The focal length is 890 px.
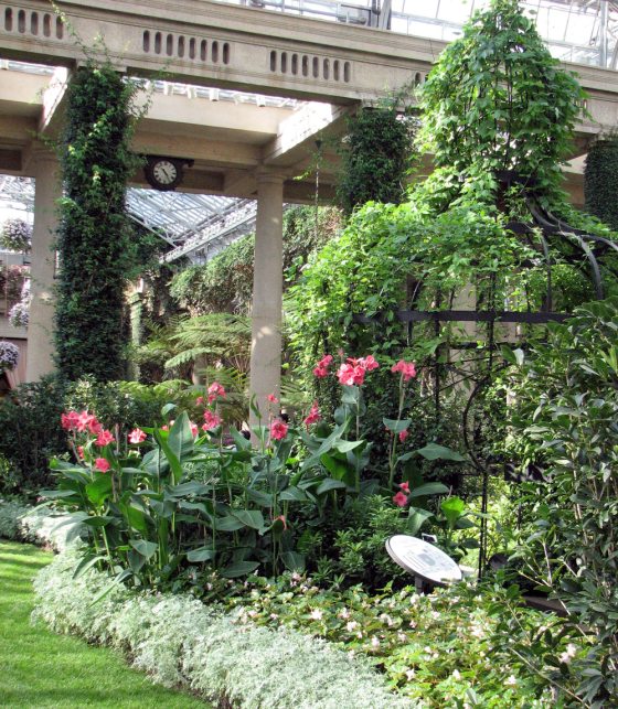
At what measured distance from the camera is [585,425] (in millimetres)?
2512

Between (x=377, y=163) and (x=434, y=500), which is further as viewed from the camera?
(x=377, y=163)

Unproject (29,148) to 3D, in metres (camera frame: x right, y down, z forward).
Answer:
(-4.02, -2.97, 12.77)

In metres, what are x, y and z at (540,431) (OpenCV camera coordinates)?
(0.70, 0.23, 2.68)

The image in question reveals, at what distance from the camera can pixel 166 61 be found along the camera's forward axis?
9.48 metres

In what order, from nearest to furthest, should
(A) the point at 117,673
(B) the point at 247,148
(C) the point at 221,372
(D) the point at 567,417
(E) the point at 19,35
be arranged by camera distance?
(D) the point at 567,417
(A) the point at 117,673
(E) the point at 19,35
(B) the point at 247,148
(C) the point at 221,372

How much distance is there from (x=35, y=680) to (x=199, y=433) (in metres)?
2.59

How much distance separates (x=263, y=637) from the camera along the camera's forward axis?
12.1 feet

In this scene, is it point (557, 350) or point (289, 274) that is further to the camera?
point (289, 274)

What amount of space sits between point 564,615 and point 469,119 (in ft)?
8.99

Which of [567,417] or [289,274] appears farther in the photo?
[289,274]

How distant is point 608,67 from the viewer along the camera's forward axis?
11672 millimetres

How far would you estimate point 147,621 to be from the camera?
418 centimetres

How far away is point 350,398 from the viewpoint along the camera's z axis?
507cm

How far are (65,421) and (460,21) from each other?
9.02 metres

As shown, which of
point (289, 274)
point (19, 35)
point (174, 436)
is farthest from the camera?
point (19, 35)

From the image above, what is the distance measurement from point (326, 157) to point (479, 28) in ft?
25.7

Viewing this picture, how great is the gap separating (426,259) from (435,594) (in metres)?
1.84

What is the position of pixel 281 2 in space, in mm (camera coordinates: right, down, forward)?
(-322, -4189, 10562)

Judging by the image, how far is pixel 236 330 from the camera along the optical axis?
725 inches

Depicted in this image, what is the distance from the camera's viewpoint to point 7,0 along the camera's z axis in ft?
29.5

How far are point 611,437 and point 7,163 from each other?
12969 mm

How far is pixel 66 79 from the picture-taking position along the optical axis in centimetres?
982
